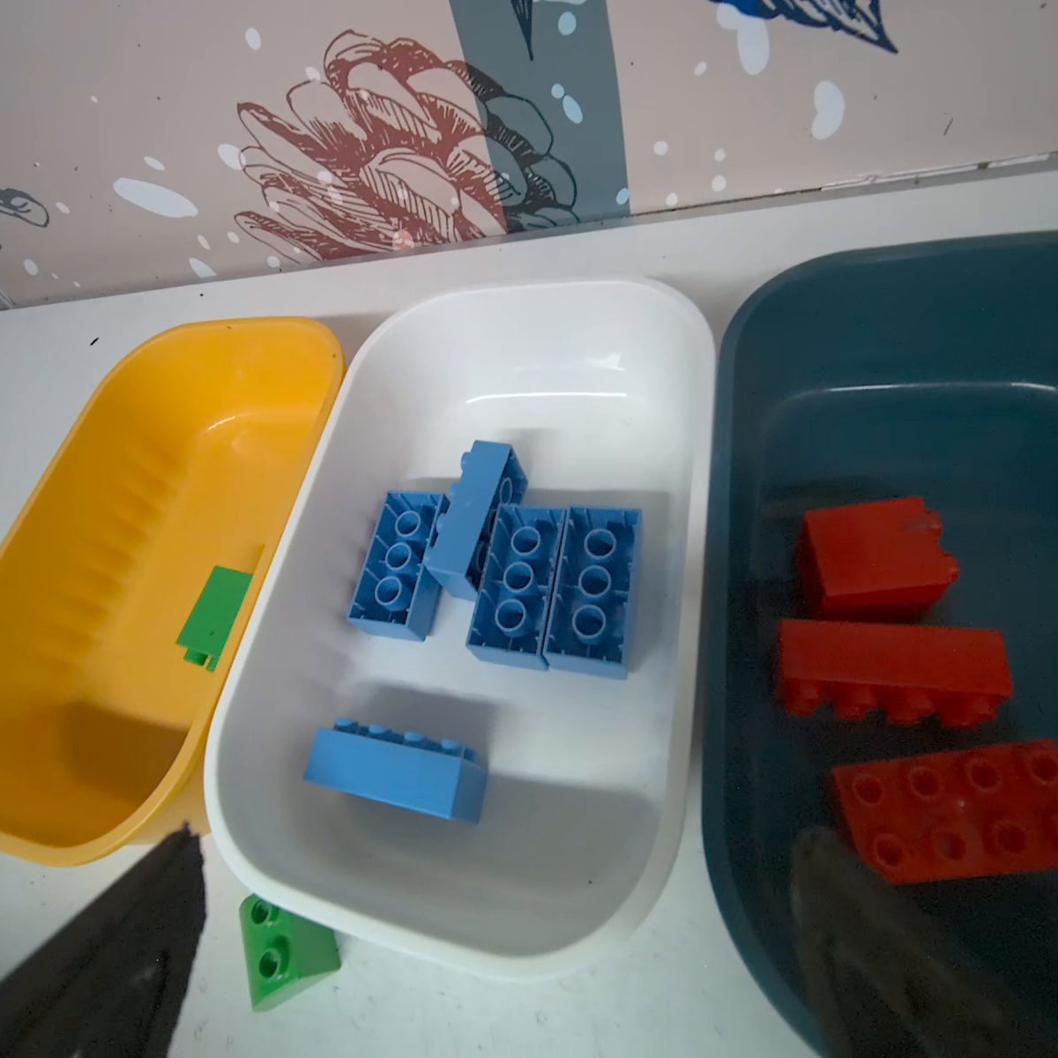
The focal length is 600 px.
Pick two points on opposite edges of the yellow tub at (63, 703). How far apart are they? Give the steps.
Actual size ~ 25.1 cm
Edges: (29, 860), (191, 325)
Size in pixels = sqrt((191 - 29)**2 + (860 - 325)**2) = 559 px
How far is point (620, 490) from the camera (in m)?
0.28
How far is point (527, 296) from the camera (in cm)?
27.5
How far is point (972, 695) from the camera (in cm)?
18.2
